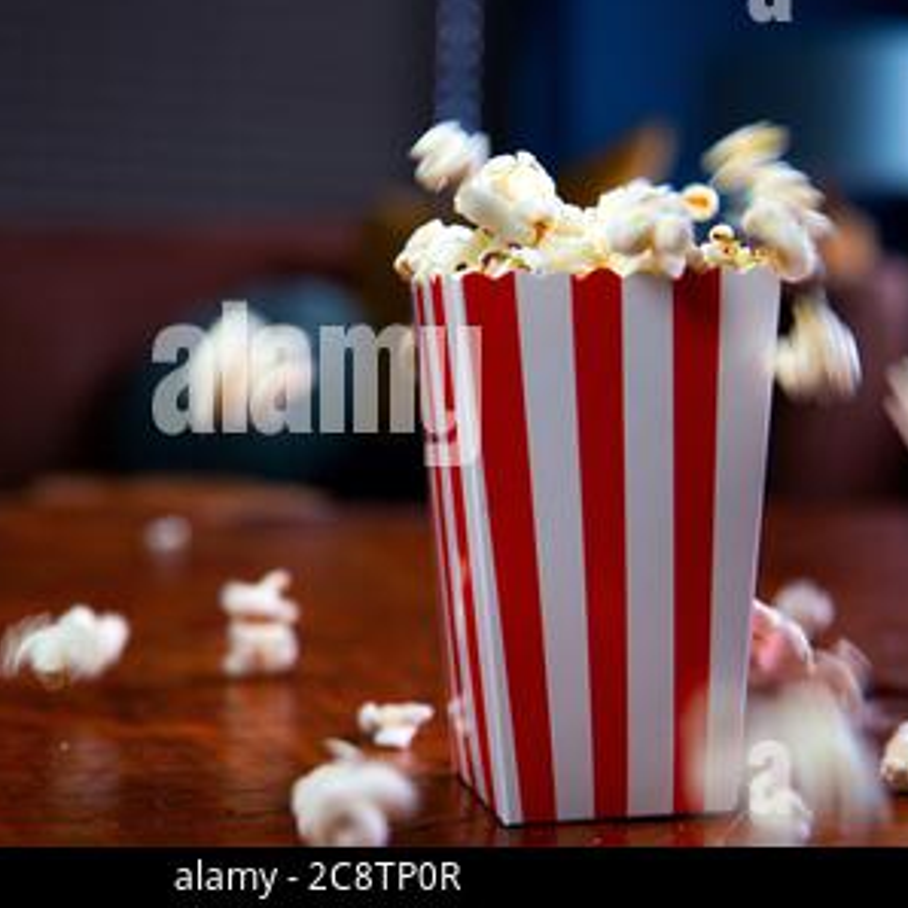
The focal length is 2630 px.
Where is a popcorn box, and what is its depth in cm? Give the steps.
Position in the image: (595, 531)
Edge pixels: (595, 275), (595, 818)
Apparent size = 818 - 275 = 543 px
Physical size ~ 14.0 cm
Depth = focal length * physical size / apparent size = 2630 * 14.0 / 543 = 67.8 cm
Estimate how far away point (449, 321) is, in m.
0.679
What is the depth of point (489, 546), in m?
0.677
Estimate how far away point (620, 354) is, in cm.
67.0
